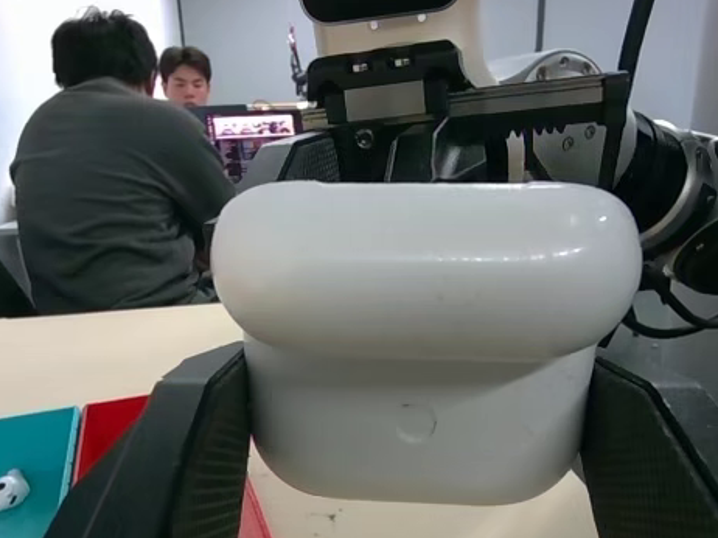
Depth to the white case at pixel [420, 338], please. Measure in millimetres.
About 77 mm.

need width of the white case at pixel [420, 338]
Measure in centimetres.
About 5 cm.

